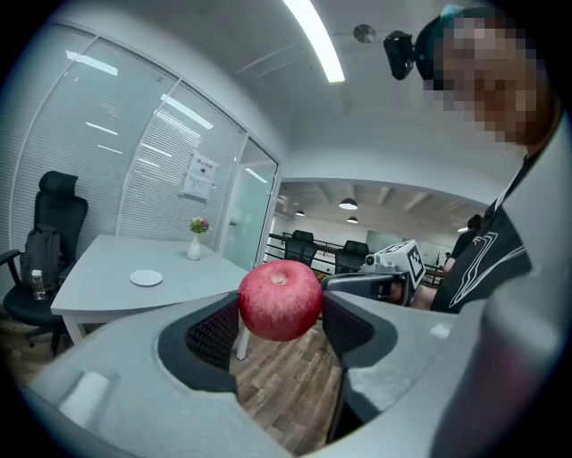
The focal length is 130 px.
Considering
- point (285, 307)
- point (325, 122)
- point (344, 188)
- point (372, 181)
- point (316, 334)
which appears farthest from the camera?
point (344, 188)

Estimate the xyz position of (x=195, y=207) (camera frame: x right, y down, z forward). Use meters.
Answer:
(-1.006, -0.231, 1.340)

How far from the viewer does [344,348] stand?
0.06 metres

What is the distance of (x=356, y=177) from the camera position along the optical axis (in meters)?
1.90

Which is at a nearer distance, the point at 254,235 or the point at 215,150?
the point at 215,150

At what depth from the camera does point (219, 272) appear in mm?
796

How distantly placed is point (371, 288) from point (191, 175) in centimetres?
167.3

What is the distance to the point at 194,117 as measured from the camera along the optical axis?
3.497ft

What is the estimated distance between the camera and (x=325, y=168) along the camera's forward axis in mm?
2181

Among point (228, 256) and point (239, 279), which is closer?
point (239, 279)

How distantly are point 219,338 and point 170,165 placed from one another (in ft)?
5.26

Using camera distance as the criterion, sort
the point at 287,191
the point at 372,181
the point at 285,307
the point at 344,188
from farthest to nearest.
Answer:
the point at 287,191 > the point at 344,188 > the point at 372,181 > the point at 285,307

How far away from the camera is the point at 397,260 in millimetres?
189

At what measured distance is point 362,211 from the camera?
564.3cm

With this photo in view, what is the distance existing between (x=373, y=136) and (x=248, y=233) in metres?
2.77

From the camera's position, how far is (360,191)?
16.881ft

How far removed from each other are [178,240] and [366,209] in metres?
6.58

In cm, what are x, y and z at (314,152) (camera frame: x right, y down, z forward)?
(55.2, -143.9, 235.4)

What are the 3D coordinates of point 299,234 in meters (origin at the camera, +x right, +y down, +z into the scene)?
(0.236, 0.115, 2.163)

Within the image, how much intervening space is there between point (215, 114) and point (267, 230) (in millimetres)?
2006

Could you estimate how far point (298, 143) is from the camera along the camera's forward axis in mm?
2576

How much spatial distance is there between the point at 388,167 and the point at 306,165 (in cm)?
140.4

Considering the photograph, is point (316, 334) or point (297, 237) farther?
point (297, 237)
